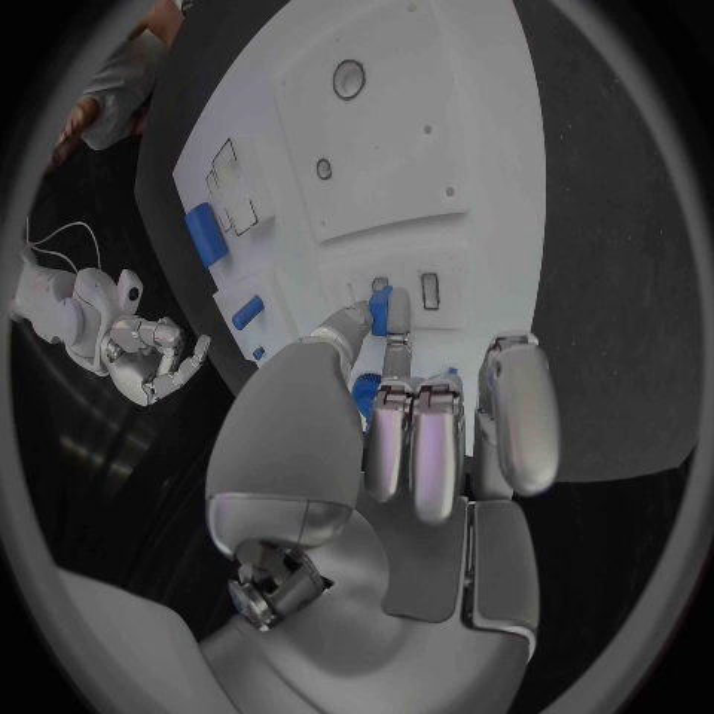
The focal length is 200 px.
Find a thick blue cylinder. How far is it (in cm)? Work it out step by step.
Position in the image: (253, 305)
Endpoints: (235, 326), (261, 299)
Size in the image = √((261 − 235)² + (326 − 299)²) = 37 px
Actual size ≈ 3.6 cm
Distance = focal length × actual size / size in the image = 200 × 3.6 / 37 = 19.5 cm
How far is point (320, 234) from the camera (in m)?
0.142
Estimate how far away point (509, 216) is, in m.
0.090
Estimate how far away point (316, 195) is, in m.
0.126
